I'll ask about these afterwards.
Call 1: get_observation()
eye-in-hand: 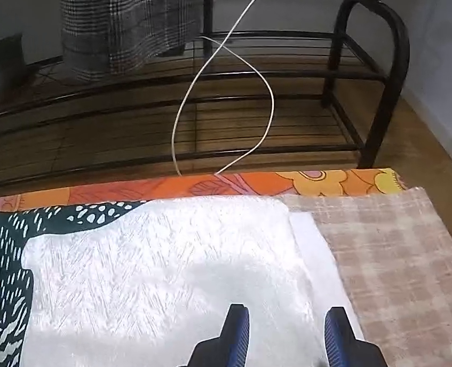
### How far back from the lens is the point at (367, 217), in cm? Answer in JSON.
{"result_cm": 24.3}

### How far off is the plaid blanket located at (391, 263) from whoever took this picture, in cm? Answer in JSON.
{"result_cm": 21.1}

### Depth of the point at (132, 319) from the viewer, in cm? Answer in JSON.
{"result_cm": 13.1}

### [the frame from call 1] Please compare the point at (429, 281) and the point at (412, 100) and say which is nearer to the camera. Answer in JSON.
{"result": "point at (429, 281)"}

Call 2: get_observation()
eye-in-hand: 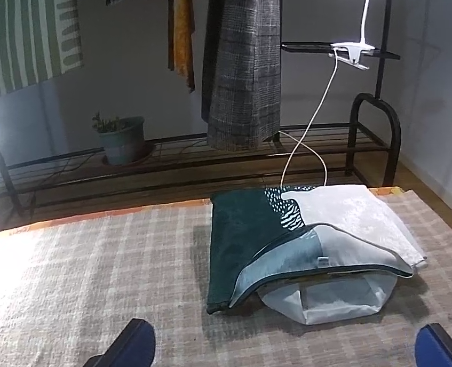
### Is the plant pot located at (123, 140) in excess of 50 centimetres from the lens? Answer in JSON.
{"result": true}

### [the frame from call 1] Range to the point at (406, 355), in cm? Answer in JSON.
{"result_cm": 15.9}

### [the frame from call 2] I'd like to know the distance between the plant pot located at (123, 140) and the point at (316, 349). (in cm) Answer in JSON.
{"result_cm": 81.6}

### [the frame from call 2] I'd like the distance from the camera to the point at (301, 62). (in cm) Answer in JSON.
{"result_cm": 150.2}

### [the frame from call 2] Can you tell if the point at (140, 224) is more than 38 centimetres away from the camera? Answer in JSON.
{"result": true}

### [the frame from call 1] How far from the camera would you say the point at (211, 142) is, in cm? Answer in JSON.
{"result_cm": 82.4}

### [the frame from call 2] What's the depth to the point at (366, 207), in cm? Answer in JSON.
{"result_cm": 47.5}

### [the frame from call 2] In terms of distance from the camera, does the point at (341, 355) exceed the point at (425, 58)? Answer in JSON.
{"result": false}

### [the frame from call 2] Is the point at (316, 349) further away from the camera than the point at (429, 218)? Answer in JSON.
{"result": false}

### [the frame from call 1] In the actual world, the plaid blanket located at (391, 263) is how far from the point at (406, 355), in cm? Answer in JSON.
{"result_cm": 7.2}

